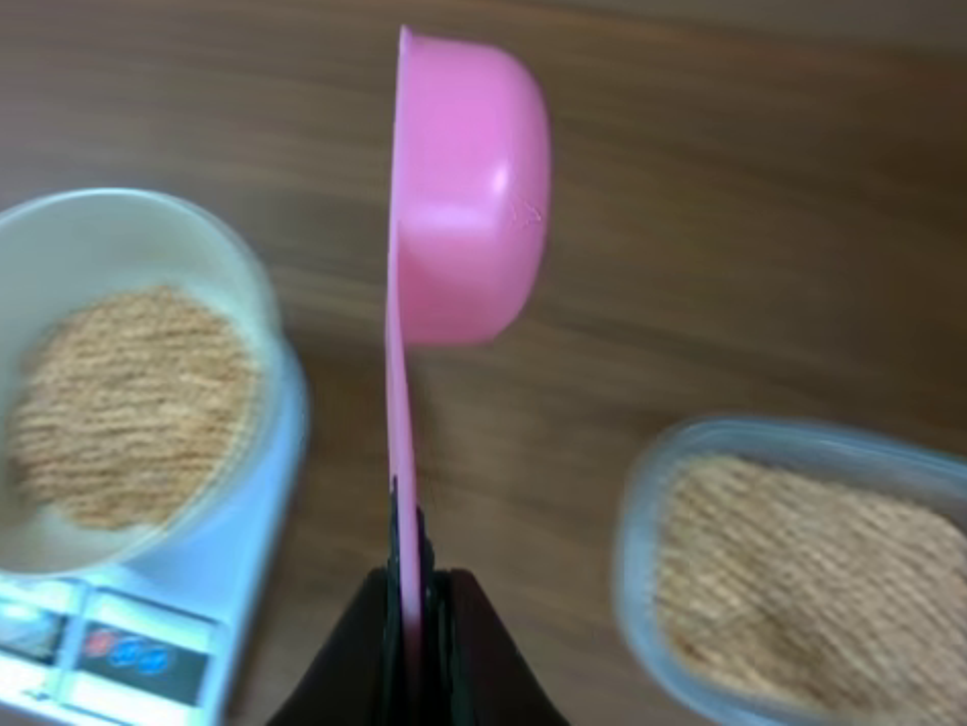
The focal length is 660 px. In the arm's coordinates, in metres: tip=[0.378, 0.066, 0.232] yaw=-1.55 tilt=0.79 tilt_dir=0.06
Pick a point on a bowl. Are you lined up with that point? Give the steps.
Bowl: pixel (961, 490)
Where the gripper would land if it went straight down: (444, 604)
Offset right in the image ~ 0.210 m
Offset up in the image ~ 0.044 m
Image right, in the arm's axes = (cos(yaw), sin(yaw)) = (cos(-1.55), sin(-1.55)) = (0.021, -1.000)
Image up, in the arm's axes = (-sin(yaw), cos(yaw)) = (1.000, 0.021)
Move = offset right * image right + offset up * image up = 0.210 * (0.021, -1.000) + 0.044 * (1.000, 0.021) = (0.048, -0.209) m
Goal = tip + move = (0.378, 0.066) + (0.048, -0.209) = (0.426, -0.143) m
Distance to move = sqrt(0.048**2 + (-0.209)**2) = 0.214 m
Lined up (within 0.02 m)? 0.214 >= 0.02, so no
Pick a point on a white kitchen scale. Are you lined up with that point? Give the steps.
White kitchen scale: pixel (109, 645)
Where the gripper would land if it went straight down: (444, 604)
Offset right in the image ~ -0.157 m
Offset up in the image ~ -0.021 m
Image right, in the arm's axes = (cos(yaw), sin(yaw)) = (cos(-1.55), sin(-1.55)) = (0.021, -1.000)
Image up, in the arm's axes = (-sin(yaw), cos(yaw)) = (1.000, 0.021)
Move = offset right * image right + offset up * image up = -0.157 * (0.021, -1.000) + (-0.021) * (1.000, 0.021) = (-0.024, 0.157) m
Goal = tip + move = (0.378, 0.066) + (-0.024, 0.157) = (0.354, 0.223) m
Distance to move = sqrt((-0.024)**2 + 0.157**2) = 0.159 m
Lined up (within 0.02 m)? 0.159 >= 0.02, so no
